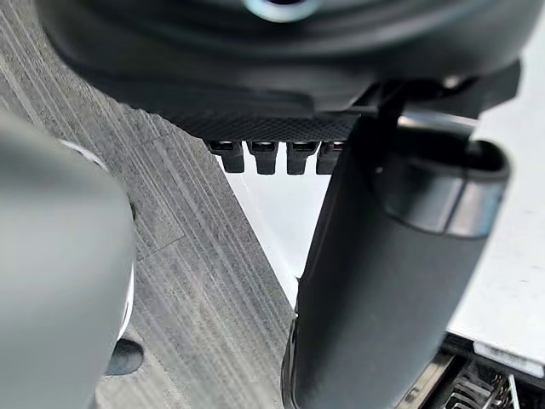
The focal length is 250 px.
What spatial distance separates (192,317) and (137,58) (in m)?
0.624

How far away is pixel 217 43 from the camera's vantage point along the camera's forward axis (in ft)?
0.126

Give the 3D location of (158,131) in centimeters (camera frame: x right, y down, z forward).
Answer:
(-27.4, -18.7, 55.3)

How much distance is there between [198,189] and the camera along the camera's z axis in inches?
23.36

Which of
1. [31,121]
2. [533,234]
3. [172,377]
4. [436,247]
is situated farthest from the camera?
[172,377]

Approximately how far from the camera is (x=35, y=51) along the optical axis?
1.471 ft

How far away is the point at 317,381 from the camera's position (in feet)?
0.177

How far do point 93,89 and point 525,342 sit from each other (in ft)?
2.452

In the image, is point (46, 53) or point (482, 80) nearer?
point (482, 80)

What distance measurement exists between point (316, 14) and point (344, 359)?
5.8 cm

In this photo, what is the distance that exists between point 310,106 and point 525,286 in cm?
25.1

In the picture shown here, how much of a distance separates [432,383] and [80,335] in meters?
0.348

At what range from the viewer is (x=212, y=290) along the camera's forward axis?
1.983ft

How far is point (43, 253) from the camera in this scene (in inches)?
4.70

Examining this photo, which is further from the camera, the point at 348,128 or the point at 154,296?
the point at 154,296

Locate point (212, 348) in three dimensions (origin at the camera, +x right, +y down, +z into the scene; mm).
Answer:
(-171, 313, 601)

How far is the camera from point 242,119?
0.080 metres

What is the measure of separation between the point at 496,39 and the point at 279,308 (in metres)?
0.713

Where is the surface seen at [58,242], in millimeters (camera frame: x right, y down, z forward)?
(-118, 13, 131)

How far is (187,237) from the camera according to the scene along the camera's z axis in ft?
1.898

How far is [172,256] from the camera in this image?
56.1cm

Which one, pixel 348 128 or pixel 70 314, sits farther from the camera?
pixel 70 314

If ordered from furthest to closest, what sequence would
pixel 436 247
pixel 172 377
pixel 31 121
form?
pixel 172 377
pixel 31 121
pixel 436 247
